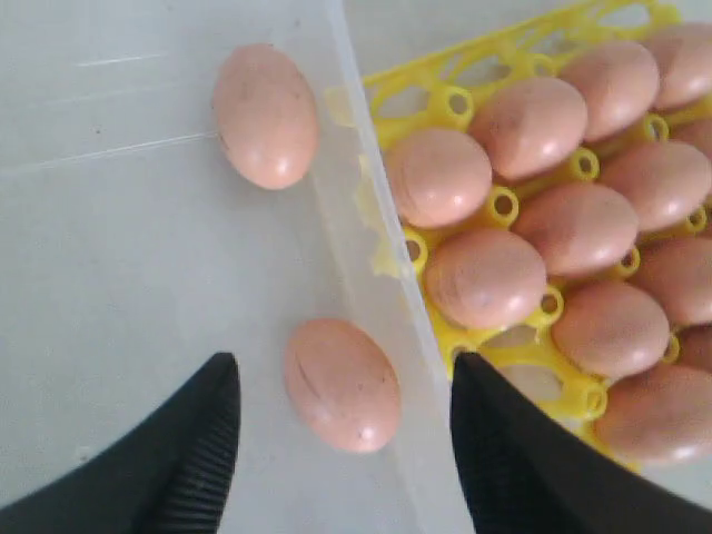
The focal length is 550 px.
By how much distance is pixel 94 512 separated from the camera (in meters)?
0.065

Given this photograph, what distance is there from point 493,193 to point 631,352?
86 millimetres

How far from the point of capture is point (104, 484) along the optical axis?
0.071 m

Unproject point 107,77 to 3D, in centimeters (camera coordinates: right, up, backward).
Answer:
(-10.4, 7.1, -23.3)

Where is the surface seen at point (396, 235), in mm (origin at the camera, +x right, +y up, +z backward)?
(16, 3, -210)

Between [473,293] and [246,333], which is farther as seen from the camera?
[246,333]

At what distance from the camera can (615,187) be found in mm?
249

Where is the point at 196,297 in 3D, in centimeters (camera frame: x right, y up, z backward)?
(-6.9, -2.3, -23.9)

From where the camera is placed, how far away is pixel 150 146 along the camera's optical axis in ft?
0.779

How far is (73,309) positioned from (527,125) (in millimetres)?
197

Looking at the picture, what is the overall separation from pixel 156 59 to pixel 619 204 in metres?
0.205

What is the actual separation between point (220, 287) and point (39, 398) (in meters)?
0.080

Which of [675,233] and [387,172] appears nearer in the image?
[387,172]

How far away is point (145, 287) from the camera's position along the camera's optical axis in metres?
0.232

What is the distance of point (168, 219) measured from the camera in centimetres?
23.7

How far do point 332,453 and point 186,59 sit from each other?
190 millimetres

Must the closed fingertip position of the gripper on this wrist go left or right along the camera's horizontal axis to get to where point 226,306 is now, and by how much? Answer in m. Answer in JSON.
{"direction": "left", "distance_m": 0.056}

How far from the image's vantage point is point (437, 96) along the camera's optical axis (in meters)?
0.234

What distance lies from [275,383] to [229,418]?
149mm

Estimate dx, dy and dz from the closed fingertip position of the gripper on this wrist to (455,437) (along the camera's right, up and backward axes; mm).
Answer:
(22, -9, 4)

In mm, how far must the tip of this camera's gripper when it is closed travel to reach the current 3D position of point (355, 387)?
89

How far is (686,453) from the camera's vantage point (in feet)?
0.766

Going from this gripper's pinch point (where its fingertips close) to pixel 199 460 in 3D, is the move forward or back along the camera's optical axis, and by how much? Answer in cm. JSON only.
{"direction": "back", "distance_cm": 3.6}

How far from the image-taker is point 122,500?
67 millimetres
